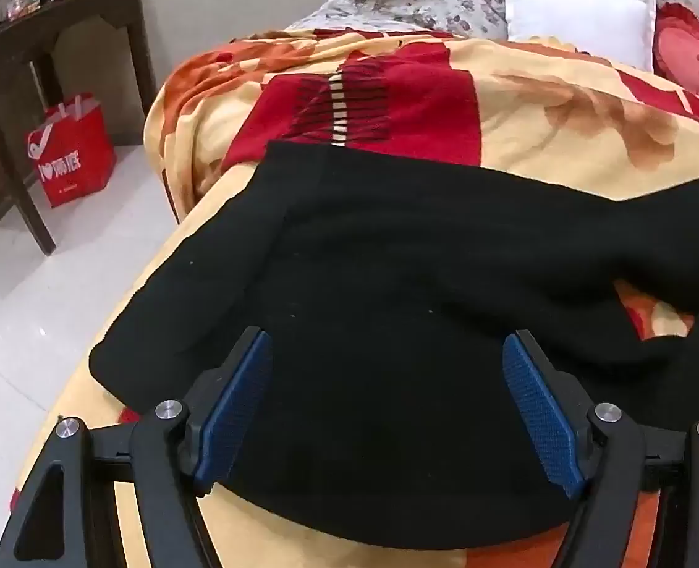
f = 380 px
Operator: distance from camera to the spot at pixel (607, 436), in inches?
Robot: 2.4 in
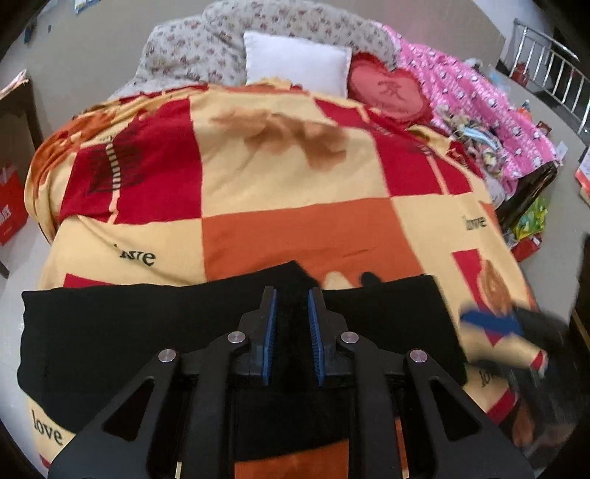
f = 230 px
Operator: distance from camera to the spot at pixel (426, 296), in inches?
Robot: 7.4 in
